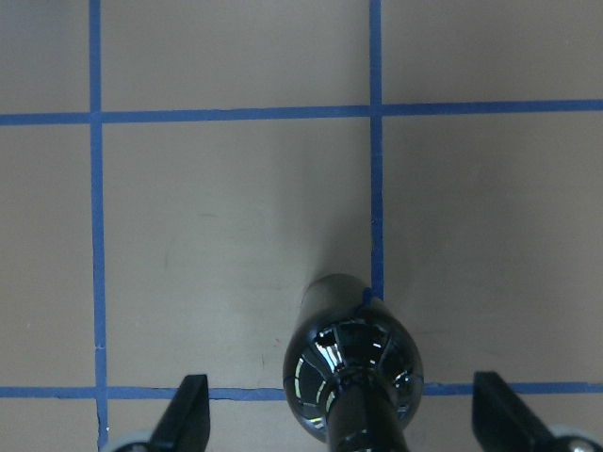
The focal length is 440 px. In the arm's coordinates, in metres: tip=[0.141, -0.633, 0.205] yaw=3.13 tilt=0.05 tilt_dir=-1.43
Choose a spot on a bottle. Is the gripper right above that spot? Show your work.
Bottle: at (352, 369)
Spot straight below the gripper: (329, 333)
Offset right in the image ≈ 0.010 m
Offset up in the image ≈ -0.014 m
Image right, in the arm's axes = (cos(yaw), sin(yaw)) = (cos(3.13), sin(3.13)) = (-1.000, 0.012)
Image up, in the arm's axes = (-sin(yaw), cos(yaw)) = (-0.012, -1.000)
Move = offset right · image right + offset up · image up = 0.010 · (-1.000, 0.012) + (-0.014) · (-0.012, -1.000) = (-0.010, 0.014) m
Goal = tip + move = (0.141, -0.633) + (-0.010, 0.014) = (0.131, -0.619) m
Length of the move = √((-0.010)² + 0.014²) = 0.017 m
Lined up (within 0.02 m)? 0.017 < 0.02, so yes
